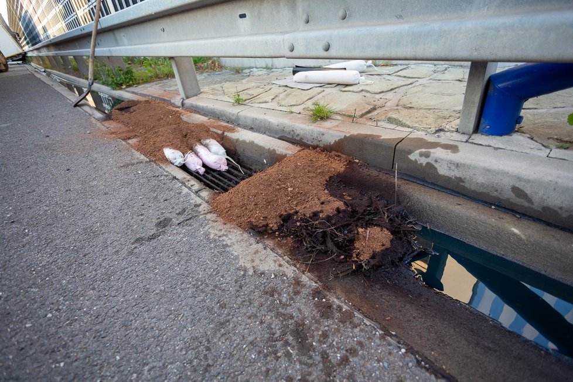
Operator: Say the depth of the concrete curb at x=308, y=132. Round it. Reply in plain English.
Robot: About 4 feet from the camera.
Operator: Depth comparison between the soil debris with roots at x=323, y=212 and the white absorbent sock at x=329, y=77: which is farther? Reply in plain English.
Robot: Farther: the white absorbent sock
Operator: How far off is the soil debris with roots at x=323, y=212 from the white absorbent sock at x=329, y=77? Round it. Reply in plain English.
Robot: They're about 4 feet apart.
